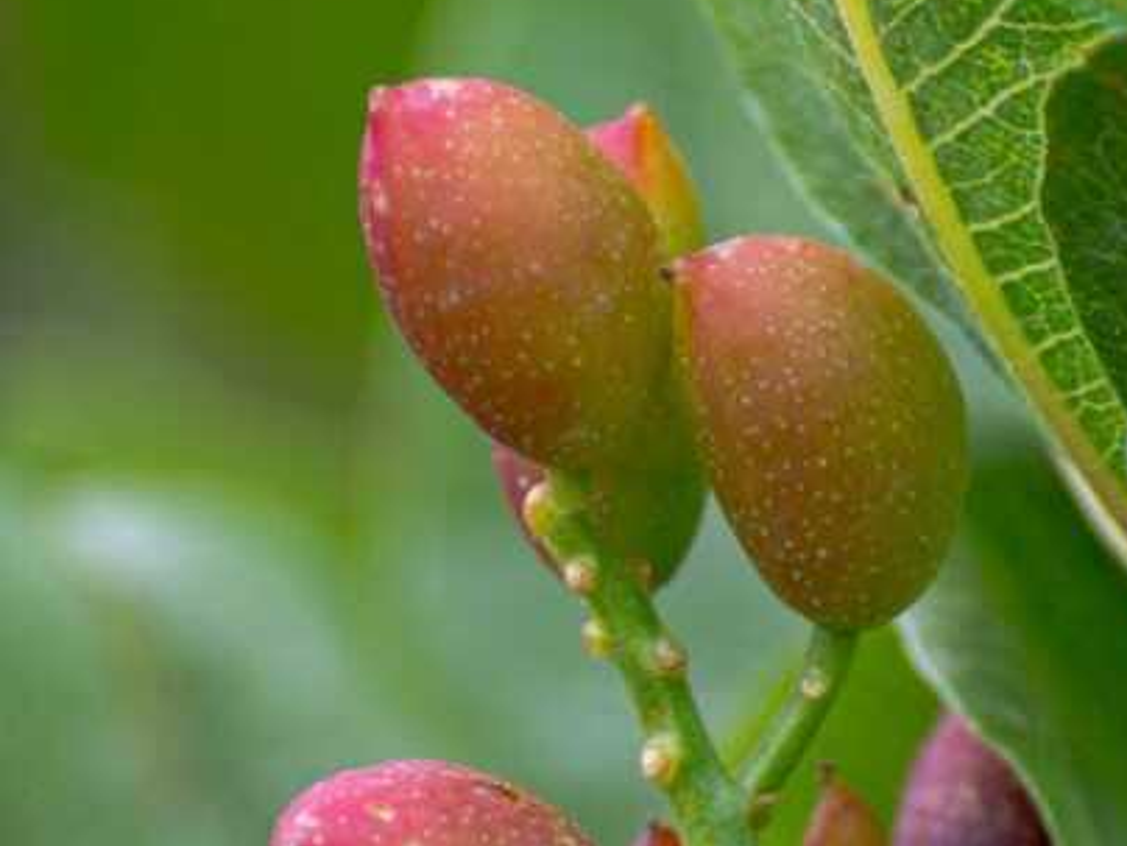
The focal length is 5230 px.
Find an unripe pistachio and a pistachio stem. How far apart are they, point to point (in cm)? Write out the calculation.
Unripe pistachio: pixel (821, 423), depth ~ 25.8 cm
Pistachio stem: pixel (799, 718), depth ~ 26.4 cm
Offset across the image ~ 1.5 cm
Depth offset = 26.4 - 25.8 = 0.6 cm
Straight-line distance = sqrt(offset across the image**2 + depth offset**2) = sqrt(1.5**2 + 0.6**2) = 1.6 cm
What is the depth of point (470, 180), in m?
0.253
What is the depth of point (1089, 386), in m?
0.267
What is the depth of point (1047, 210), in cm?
25.7
